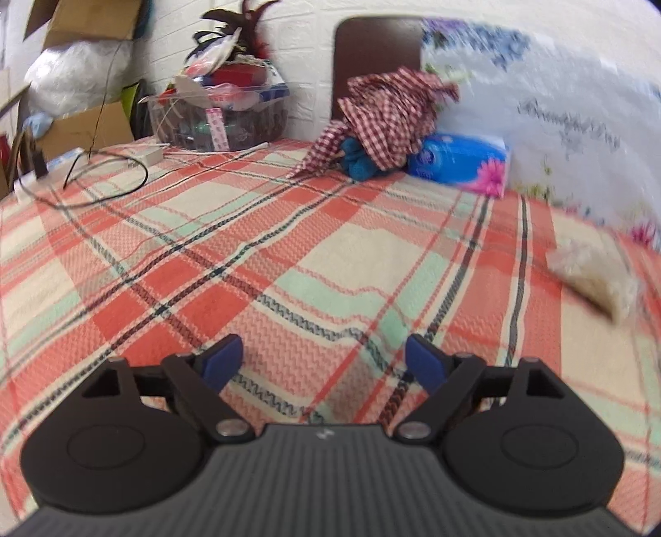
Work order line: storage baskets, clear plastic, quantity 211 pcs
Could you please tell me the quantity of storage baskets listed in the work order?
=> 211 pcs
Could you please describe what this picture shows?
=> A two-fingered black gripper faces a surface covered in a plaid cloth, with a crumpled checked cloth, a blue pack, a filled basket, cables and cardboard boxes towards a white brick wall.
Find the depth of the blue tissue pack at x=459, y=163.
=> 34.1 cm
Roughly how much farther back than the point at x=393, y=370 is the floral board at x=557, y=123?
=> 16.0 cm
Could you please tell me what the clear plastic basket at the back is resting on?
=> The plaid cloth
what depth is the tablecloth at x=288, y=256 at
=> 22.0 cm
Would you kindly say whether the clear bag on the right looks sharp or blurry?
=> Somewhat blurry
